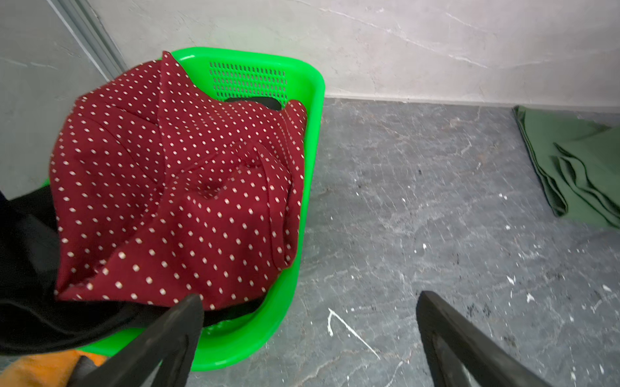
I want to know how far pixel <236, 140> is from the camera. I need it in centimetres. approximately 31.7 cm
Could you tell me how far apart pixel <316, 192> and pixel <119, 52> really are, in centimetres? approximately 47.7 cm
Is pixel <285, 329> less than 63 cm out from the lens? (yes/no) yes
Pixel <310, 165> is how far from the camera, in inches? approximately 9.7 in
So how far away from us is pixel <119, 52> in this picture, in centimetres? approximately 43.0 cm
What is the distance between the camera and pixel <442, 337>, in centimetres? approximately 8.0 cm
